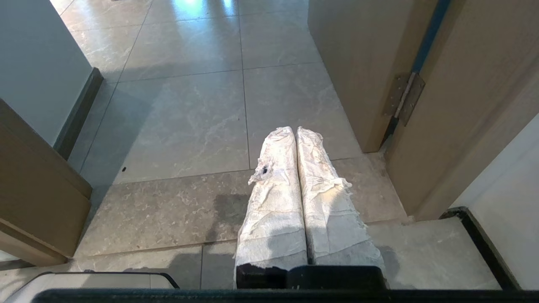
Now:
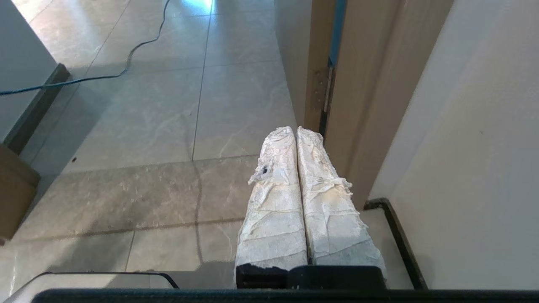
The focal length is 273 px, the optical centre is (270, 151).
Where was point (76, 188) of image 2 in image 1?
[132, 200]
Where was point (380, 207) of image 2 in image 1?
[456, 215]
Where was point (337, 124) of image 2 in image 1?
[422, 131]
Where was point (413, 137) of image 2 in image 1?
[516, 145]
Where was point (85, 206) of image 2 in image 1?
[145, 219]
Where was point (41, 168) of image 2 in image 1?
[90, 178]
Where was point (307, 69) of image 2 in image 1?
[387, 73]
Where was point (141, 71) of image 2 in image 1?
[178, 74]
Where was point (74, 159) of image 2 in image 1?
[124, 168]
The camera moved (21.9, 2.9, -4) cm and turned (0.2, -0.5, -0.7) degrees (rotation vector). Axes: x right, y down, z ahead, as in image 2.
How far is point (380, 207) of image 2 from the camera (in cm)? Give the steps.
In image 1: (456, 215)
Lens distortion: small
Without the rotation = (456, 215) rotated by (-0.2, 0.5, 0.7) degrees = (459, 219)
Shift in x = 459 - 380 = 79 px
Pixels from centre = 459 - 270 = 189 px
Depth = (focal length * move right - pixels from centre * move ahead) / shift = (273 * 21.9 - 189 * (-4)) / 79 = (5978.7 - (-756)) / 79 = 6734.7 / 79 = 85.2 cm
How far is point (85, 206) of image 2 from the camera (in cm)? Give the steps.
In image 1: (145, 219)
Lens distortion: small
Without the rotation = (145, 219) rotated by (-0.2, 0.5, 0.7) degrees = (147, 218)
Shift in x = 147 - 85 = 62 px
Pixels from centre = 147 - 270 = -123 px
Depth = (focal length * move right - pixels from centre * move ahead) / shift = (273 * 21.9 - (-123) * (-4)) / 62 = (5978.7 - 492) / 62 = 5486.7 / 62 = 88.5 cm
